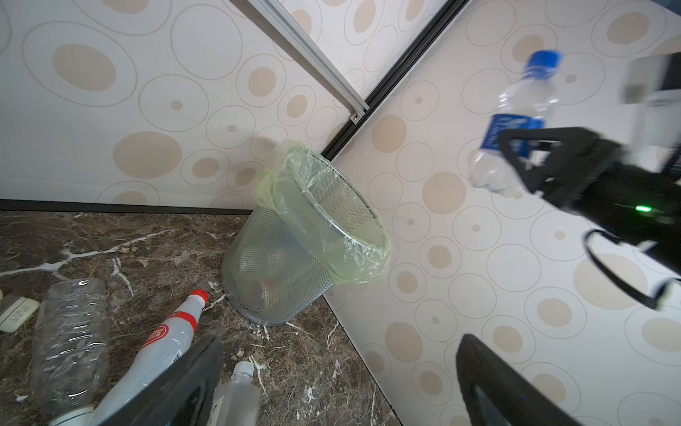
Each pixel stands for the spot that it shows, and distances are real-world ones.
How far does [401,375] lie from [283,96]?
74.5 cm

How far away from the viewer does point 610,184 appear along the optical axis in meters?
0.21

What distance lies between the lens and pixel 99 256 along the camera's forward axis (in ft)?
1.22

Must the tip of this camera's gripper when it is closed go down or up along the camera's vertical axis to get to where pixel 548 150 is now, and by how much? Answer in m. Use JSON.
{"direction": "up", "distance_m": 0.117}

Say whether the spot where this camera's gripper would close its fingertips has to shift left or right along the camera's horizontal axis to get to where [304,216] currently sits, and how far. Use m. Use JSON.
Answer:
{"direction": "left", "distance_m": 0.051}

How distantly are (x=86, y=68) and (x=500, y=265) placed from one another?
0.82 meters

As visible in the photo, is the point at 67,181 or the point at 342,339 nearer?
the point at 67,181

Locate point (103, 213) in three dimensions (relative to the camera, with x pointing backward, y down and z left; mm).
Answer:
(-418, 1, 411)

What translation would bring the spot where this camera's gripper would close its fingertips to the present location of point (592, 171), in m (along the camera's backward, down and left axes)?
(-0.118, -0.085, -0.228)

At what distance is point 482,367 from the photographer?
7.7cm

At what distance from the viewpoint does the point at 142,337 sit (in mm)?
345

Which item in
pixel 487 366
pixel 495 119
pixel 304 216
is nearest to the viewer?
pixel 487 366

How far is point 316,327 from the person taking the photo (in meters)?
0.60

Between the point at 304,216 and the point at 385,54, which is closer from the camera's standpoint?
the point at 304,216

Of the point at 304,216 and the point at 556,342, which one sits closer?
the point at 304,216

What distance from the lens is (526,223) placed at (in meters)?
0.55

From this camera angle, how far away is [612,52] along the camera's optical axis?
48.8 cm

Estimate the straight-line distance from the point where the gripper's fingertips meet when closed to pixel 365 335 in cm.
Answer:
69.8

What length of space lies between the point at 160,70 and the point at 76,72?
0.306 feet

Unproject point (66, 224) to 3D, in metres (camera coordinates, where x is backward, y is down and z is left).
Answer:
(-0.368, 0.017, 0.420)

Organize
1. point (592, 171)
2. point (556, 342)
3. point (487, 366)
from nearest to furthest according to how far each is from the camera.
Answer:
point (487, 366) → point (592, 171) → point (556, 342)

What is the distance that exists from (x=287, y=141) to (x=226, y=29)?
185mm

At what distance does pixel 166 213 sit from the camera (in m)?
0.51

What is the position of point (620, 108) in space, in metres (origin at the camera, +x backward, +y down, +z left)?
(-0.479, -0.196, -0.569)

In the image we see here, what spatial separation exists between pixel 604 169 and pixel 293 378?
0.54m

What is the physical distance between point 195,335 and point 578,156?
547 millimetres

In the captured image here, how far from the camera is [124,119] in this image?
1.251 feet
